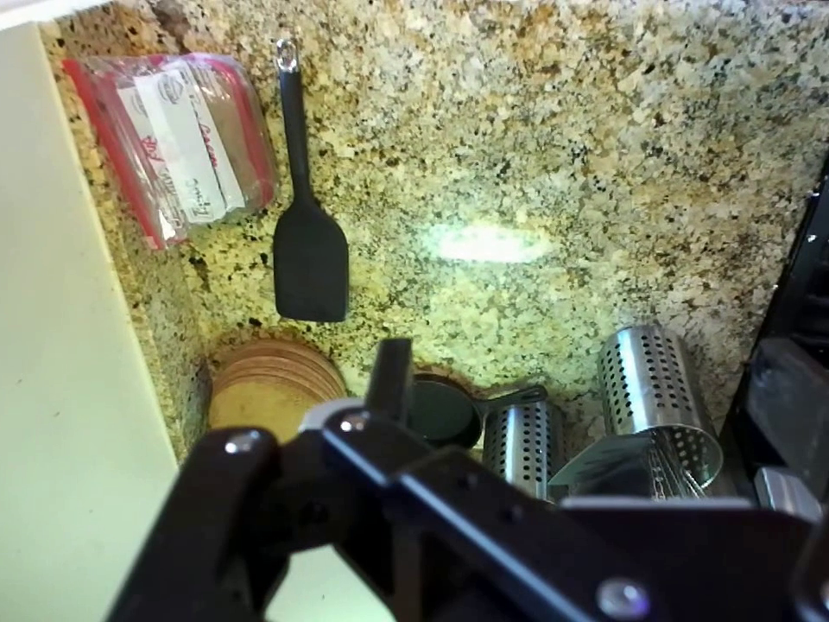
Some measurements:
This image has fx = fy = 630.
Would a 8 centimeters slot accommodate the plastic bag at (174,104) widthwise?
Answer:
no
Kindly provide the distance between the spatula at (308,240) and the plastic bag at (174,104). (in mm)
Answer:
211
